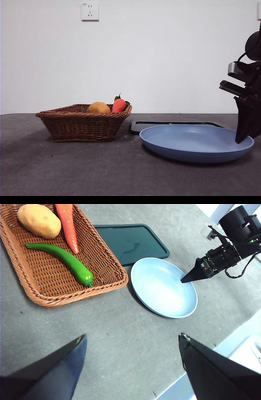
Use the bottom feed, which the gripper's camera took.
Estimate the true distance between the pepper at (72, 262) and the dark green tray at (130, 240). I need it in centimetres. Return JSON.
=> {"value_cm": 25.2}
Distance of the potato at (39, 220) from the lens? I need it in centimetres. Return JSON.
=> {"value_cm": 38.4}
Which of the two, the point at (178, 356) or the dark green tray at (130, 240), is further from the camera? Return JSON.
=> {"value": "dark green tray at (130, 240)"}
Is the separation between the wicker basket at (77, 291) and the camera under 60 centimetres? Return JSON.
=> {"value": true}
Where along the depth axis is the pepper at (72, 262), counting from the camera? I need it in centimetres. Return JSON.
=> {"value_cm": 38.6}
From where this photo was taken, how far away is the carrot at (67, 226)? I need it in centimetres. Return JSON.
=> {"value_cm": 43.1}
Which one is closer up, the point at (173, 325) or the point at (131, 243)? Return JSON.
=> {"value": "point at (173, 325)"}
